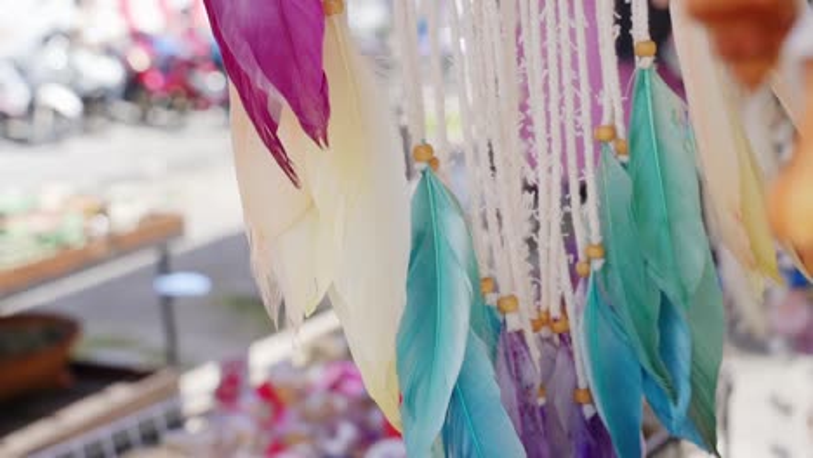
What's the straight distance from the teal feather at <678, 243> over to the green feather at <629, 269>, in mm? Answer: 18
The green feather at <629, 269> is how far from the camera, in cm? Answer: 56.2
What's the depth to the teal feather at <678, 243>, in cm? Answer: 55.7
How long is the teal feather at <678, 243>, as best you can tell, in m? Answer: 0.126
